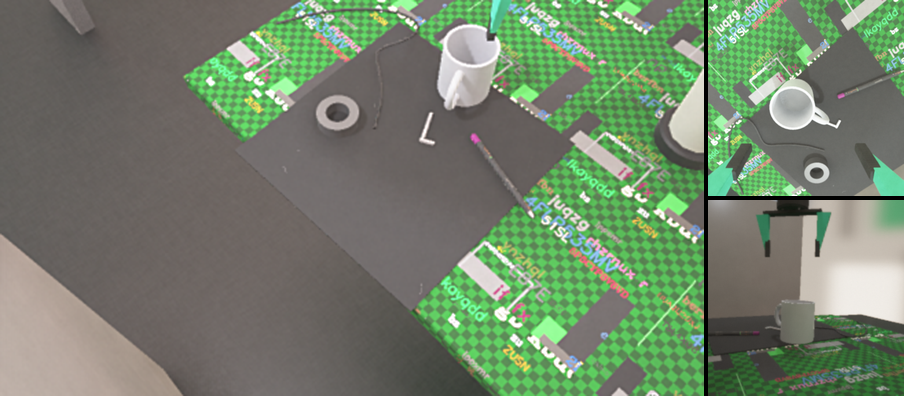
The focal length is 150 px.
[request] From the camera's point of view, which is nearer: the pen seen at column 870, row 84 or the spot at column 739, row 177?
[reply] the pen seen at column 870, row 84
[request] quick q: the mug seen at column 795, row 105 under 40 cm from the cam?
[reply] Yes
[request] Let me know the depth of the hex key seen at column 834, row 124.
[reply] I'd estimate 32.1 cm.
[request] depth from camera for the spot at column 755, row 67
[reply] Roughly 29.7 cm from the viewpoint.
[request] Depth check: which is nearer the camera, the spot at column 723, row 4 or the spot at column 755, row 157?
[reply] It looks like the spot at column 723, row 4 is nearer.
